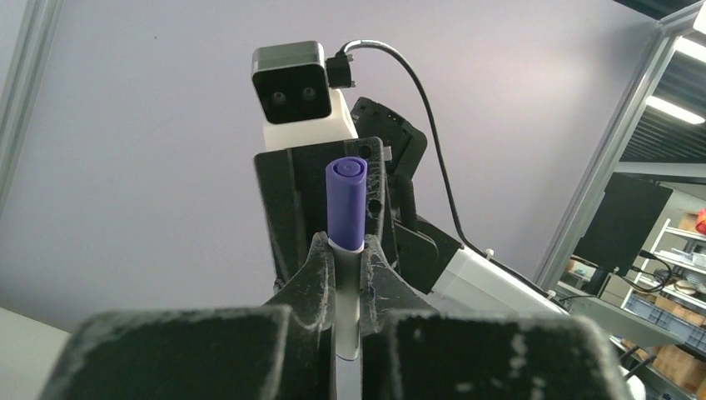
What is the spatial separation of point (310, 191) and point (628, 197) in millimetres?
828

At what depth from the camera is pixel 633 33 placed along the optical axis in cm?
64.6

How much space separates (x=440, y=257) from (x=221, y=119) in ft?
1.675

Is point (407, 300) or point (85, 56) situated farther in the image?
point (85, 56)

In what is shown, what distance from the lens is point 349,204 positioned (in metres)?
0.112

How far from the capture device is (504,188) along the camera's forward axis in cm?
67.8

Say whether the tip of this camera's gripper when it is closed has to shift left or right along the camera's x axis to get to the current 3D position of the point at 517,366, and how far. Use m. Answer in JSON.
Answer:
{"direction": "right", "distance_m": 0.016}

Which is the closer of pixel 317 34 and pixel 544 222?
pixel 317 34

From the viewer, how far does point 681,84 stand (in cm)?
295.7

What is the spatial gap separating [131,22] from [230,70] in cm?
19.5

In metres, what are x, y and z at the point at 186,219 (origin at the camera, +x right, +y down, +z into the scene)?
(-0.322, 0.035, 0.681)

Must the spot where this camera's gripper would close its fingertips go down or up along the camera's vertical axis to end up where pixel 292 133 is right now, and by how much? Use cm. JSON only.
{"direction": "up", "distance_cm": 6.0}

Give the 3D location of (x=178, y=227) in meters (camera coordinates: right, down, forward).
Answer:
(-0.337, 0.049, 0.682)

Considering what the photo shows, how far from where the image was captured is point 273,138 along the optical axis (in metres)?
0.222

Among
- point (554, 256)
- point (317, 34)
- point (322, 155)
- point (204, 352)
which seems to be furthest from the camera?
point (554, 256)

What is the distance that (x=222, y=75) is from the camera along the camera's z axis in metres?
0.649

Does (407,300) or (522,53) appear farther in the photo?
(522,53)

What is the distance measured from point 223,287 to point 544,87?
717 mm

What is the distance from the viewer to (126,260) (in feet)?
2.258

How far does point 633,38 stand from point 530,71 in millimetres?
195

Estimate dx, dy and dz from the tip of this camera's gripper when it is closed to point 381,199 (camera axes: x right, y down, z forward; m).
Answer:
(0.016, -0.019, 0.046)

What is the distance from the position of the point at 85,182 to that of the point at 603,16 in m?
1.004

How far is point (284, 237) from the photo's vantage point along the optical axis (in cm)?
18.8

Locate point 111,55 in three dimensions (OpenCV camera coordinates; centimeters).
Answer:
(-44.2, -26.4, 64.2)

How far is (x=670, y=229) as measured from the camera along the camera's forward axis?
3.565m

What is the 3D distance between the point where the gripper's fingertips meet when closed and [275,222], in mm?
59

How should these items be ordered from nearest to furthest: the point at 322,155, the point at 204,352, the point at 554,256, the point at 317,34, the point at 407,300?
the point at 204,352 < the point at 407,300 < the point at 322,155 < the point at 317,34 < the point at 554,256
